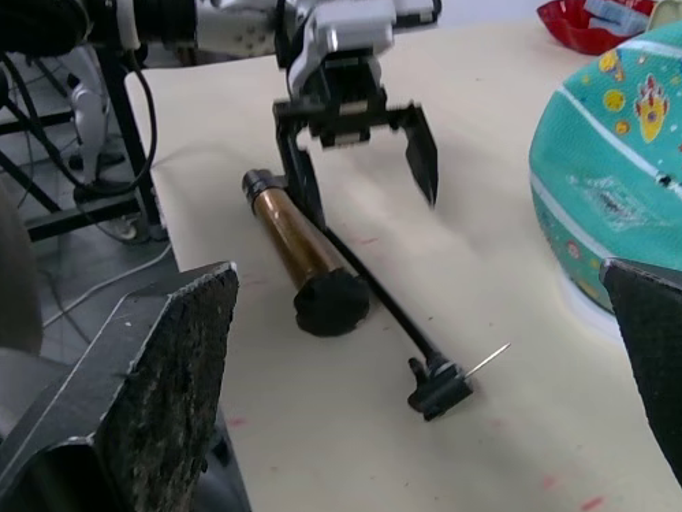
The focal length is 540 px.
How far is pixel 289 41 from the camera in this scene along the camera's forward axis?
37.6cm

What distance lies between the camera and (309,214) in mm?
367

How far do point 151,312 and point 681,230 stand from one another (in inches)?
9.59

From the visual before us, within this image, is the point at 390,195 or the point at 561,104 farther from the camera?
the point at 390,195

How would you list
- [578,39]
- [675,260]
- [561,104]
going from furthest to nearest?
[578,39] > [561,104] > [675,260]

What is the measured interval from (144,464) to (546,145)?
28.5 cm

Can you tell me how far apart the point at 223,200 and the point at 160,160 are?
0.11 meters

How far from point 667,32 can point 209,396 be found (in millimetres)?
311

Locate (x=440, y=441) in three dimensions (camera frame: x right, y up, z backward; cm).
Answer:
(4.8, -8.9, -25.6)

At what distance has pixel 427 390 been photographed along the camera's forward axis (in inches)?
10.48

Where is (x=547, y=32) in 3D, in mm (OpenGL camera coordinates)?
(328, 356, -822)

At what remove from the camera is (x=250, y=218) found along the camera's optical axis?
1.410 feet

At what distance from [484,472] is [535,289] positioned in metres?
0.14

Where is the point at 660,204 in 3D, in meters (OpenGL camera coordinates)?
(0.154, 0.025, -0.248)

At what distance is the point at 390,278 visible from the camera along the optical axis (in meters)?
0.36

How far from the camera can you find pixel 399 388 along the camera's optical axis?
0.931 feet

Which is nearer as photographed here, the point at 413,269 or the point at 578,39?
the point at 413,269

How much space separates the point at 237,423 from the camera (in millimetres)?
276

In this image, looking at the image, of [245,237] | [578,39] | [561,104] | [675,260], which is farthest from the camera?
[578,39]

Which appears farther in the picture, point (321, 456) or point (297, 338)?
point (297, 338)

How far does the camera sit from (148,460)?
0.216 feet

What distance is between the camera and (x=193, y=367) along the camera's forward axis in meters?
0.08

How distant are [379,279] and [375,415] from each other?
0.11 metres
